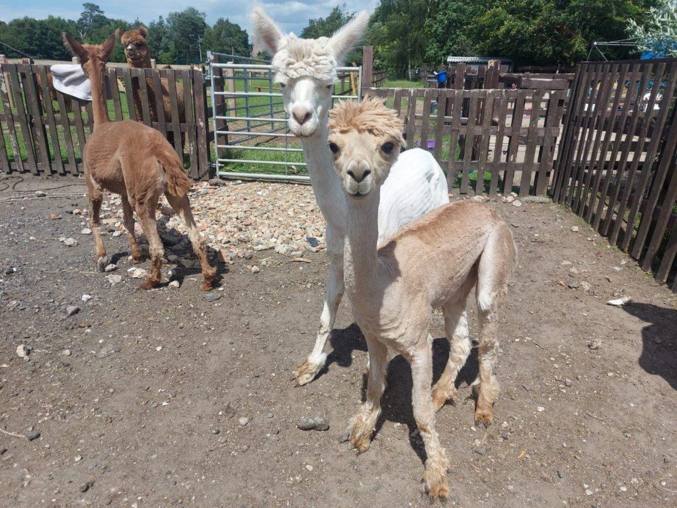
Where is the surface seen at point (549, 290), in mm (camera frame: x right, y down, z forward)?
(2469, 429, 4973)

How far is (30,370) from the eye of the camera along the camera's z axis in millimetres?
3555

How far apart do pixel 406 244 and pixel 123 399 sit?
251 cm

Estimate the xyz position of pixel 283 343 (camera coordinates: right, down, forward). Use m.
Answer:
(-0.53, 0.85, 4.05)

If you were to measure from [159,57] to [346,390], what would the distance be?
81383 mm

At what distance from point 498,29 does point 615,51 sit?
8.92 m

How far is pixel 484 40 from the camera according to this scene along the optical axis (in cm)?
3872

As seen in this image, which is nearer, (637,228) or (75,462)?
(75,462)

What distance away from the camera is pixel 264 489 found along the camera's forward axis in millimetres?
2613

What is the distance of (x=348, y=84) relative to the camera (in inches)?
991

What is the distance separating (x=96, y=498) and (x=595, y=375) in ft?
12.5

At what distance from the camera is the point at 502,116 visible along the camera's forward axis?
25.6ft

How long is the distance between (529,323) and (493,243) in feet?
6.28

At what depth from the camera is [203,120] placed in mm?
8594

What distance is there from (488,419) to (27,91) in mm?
10323

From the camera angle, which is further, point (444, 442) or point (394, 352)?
point (394, 352)

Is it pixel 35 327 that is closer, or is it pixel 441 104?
pixel 35 327

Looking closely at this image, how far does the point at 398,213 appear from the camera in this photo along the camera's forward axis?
3.66 m

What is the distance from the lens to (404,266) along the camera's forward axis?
2.39m

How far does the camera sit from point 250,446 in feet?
9.55

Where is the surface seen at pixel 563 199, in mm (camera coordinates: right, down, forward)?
(4054, -982, 7660)

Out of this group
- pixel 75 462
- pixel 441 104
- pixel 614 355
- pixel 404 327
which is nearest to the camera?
pixel 404 327

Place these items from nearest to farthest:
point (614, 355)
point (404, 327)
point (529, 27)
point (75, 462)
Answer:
point (404, 327) → point (75, 462) → point (614, 355) → point (529, 27)
